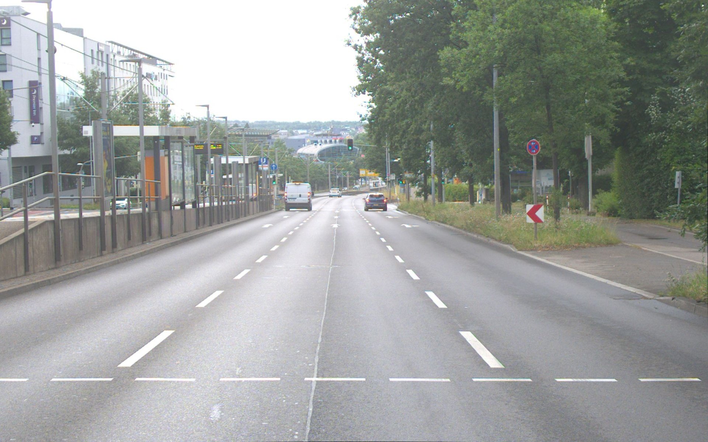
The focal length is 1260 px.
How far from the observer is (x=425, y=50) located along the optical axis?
4673cm

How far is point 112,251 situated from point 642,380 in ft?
65.8

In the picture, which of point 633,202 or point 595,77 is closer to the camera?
point 595,77

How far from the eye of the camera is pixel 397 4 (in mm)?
44114

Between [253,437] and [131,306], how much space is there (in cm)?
955

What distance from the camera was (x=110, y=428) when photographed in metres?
8.41

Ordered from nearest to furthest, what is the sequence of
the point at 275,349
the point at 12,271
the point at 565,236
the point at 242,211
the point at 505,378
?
the point at 505,378, the point at 275,349, the point at 12,271, the point at 565,236, the point at 242,211

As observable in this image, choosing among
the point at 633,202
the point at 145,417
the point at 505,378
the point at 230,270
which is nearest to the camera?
the point at 145,417

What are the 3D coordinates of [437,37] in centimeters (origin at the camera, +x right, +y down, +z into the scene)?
(319, -661, 4688)

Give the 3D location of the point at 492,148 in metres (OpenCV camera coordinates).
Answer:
(5.22, -2.49, 46.71)

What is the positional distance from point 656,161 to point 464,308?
33.6 metres

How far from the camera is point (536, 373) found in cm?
1116

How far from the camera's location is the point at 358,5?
46.7 meters

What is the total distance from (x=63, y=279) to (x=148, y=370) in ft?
35.8

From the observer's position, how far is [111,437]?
803 centimetres

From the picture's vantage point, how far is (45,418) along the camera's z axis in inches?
347

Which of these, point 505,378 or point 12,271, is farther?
point 12,271

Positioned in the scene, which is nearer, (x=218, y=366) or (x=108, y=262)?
(x=218, y=366)

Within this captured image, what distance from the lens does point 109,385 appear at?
10.3 metres

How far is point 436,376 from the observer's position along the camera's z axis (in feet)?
36.0

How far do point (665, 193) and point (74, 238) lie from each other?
30179 mm

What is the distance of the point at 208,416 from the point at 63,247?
16167mm

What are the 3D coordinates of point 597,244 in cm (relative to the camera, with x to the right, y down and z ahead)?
(681, 75, 3495)
